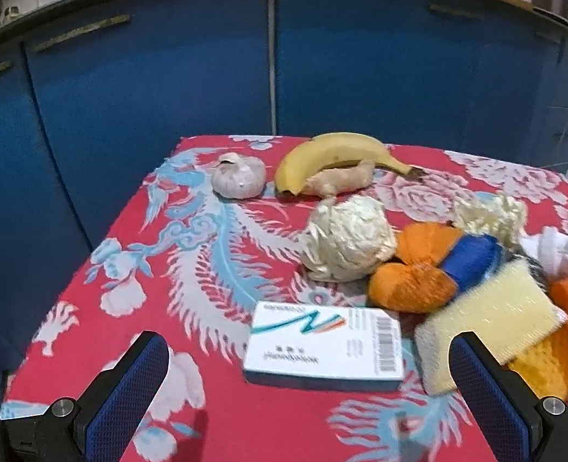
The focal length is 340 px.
camera depth of the spot at (294, 38): 47.2 cm
camera depth of the spot at (441, 306): 18.9 cm
camera depth of the spot at (110, 434): 6.8 cm
camera depth of the spot at (456, 173): 36.5 cm
camera depth of the spot at (507, 67): 61.4 cm
camera depth of the spot at (369, 425): 16.0 cm
Euclidean the spot at (294, 38)–the spot at (369, 425): 52.0 cm
